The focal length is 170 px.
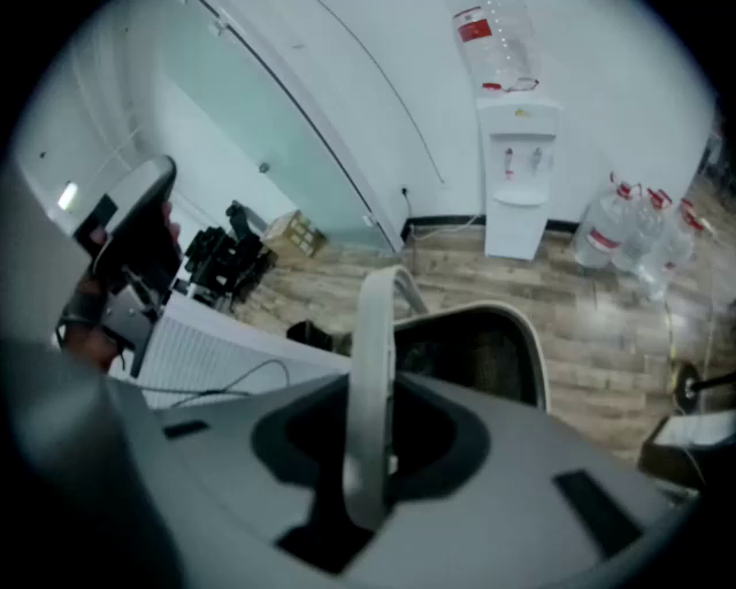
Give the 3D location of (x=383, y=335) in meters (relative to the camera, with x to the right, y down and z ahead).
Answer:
(0.008, 0.026, 0.103)

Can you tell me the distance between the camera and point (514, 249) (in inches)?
30.44

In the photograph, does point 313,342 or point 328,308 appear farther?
point 328,308

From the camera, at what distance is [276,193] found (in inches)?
64.87

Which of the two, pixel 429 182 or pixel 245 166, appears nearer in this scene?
pixel 429 182

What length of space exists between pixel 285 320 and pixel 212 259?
1.637 m

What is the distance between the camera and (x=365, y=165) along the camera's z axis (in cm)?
86.1

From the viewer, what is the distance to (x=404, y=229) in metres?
1.304

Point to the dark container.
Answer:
[489, 351]

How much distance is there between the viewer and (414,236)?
1294 mm

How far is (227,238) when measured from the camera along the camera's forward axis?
2448 millimetres

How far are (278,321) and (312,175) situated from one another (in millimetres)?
1394

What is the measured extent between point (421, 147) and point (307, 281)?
1.492 m

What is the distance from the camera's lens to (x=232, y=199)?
80.52 inches

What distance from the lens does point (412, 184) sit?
3.316 ft

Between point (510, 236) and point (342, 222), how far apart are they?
1.151 m

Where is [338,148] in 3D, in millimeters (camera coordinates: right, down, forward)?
(-157, -713, 714)
